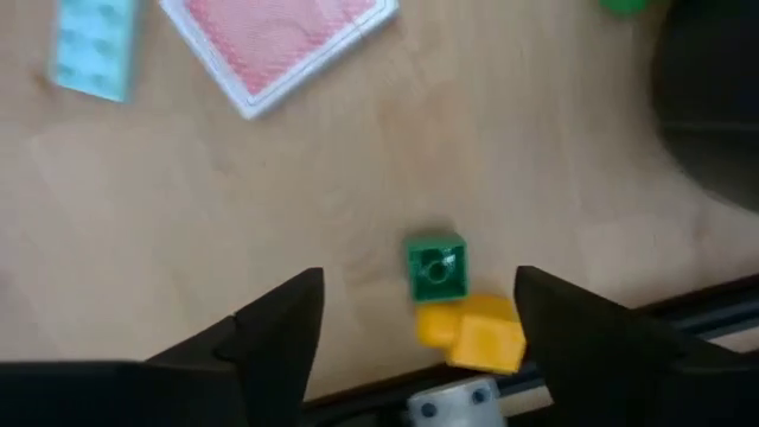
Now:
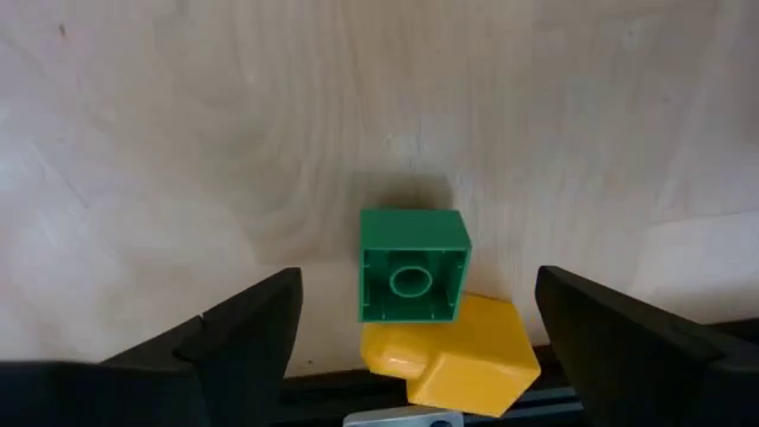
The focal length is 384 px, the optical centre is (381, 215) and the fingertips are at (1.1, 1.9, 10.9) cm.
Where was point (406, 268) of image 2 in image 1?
[433, 263]
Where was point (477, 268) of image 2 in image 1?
[480, 276]
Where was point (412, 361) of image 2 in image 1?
[445, 329]
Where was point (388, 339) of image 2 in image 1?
[430, 317]
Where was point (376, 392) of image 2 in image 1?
[429, 377]
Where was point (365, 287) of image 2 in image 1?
[414, 288]
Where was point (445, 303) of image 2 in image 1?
[459, 283]
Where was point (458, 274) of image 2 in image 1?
[463, 263]
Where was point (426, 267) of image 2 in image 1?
[443, 260]
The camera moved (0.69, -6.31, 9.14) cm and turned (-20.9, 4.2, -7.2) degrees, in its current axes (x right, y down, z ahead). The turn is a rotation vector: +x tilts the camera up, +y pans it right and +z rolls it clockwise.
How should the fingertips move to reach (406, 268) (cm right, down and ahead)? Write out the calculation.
In image 1: (433, 263)
Lens distortion: small
With the camera's turn undone = (433, 263) rotated by (20.9, -4.2, 7.2) degrees = (408, 126)
Parallax in y = 126 − 268 = -142 px
Pixels from centre = 126 − 215 = -89 px
Depth = (focal length × move down − pixels from centre × move ahead) ÷ parallax = (384 × (-6.31) − (-89) × 9.14) ÷ (-142) = (-2423.04 − (-813.46)) ÷ (-142) = -1609.58 ÷ (-142) = 11.3 cm
Right of the camera = (x − centre x) × depth ÷ focal length = (406 − 381) × 11.3 ÷ 384 = 0.7 cm
Down from the camera = (y − centre y) × depth ÷ focal length = (268 − 215) × 11.3 ÷ 384 = 1.6 cm
Offset = (right, down, depth) − fingertips = (0.7, 1.6, 11.3) − (1.1, 1.9, 10.9) = (-0.4, -0.3, 0.4) cm
If I closed now, would that point be between the fingertips? yes
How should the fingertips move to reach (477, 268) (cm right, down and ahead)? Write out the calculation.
In image 1: (480, 276)
Lens distortion: small
With the camera's turn undone = (480, 276) rotated by (20.9, -4.2, 7.2) degrees = (451, 145)
Parallax in y = 145 − 268 = -123 px
Pixels from centre = 145 − 215 = -70 px
Depth = (focal length × move down − pixels from centre × move ahead) ÷ parallax = (384 × (-6.31) − (-70) × 9.14) ÷ (-123) = (-2423.04 − (-639.8)) ÷ (-123) = -1783.24 ÷ (-123) = 14.5 cm
Right of the camera = (x − centre x) × depth ÷ focal length = (477 − 381) × 14.5 ÷ 384 = 3.6 cm
Down from the camera = (y − centre y) × depth ÷ focal length = (268 − 215) × 14.5 ÷ 384 = 2.0 cm
Offset = (right, down, depth) − fingertips = (3.6, 2.0, 14.5) − (1.1, 1.9, 10.9) = (2.5, 0.1, 3.6) cm
If I closed now, would that point be between the fingertips? no
